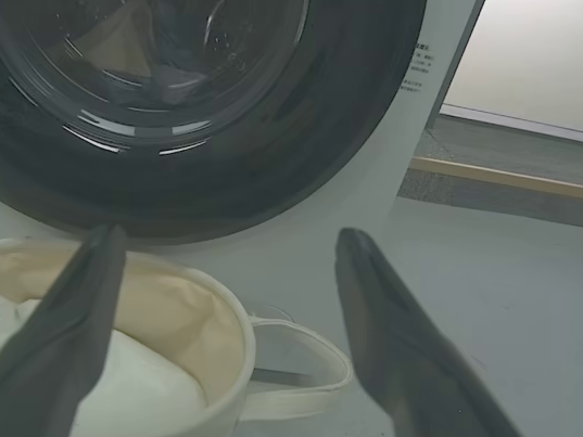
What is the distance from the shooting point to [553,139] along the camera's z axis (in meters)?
1.717

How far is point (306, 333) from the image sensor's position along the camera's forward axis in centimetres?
57.6

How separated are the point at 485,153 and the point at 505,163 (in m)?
0.055

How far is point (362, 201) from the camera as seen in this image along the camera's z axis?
59.2cm

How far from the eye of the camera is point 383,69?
1.555 feet

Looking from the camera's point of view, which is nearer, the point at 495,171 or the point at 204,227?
the point at 204,227

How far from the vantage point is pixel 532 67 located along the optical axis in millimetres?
1642

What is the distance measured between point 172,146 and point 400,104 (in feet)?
0.771

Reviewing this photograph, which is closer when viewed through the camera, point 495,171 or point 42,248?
point 42,248

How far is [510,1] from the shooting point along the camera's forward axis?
152.0 cm

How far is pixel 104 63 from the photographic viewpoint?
57.3 cm

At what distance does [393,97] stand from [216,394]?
1.106 feet

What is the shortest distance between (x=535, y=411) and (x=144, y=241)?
0.654m

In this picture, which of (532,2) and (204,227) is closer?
(204,227)

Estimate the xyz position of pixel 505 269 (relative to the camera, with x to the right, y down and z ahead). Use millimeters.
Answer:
(452, 108, 1188)

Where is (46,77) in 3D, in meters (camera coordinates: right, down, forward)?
(-0.253, -0.144, 0.517)

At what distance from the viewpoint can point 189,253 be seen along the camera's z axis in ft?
1.986

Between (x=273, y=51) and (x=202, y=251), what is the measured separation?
237 millimetres

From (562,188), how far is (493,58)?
44.8cm

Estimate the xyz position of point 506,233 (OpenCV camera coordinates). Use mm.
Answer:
(513, 36, 1335)

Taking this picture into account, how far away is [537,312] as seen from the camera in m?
1.081
